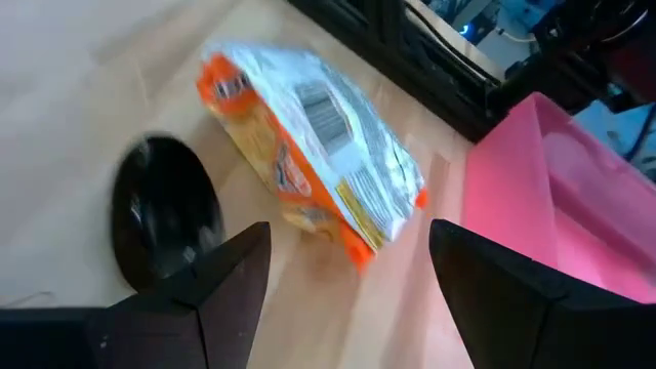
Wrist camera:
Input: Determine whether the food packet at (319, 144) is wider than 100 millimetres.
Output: No
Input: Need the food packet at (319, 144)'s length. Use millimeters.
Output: 100 millimetres
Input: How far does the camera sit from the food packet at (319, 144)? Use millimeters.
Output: 127 millimetres
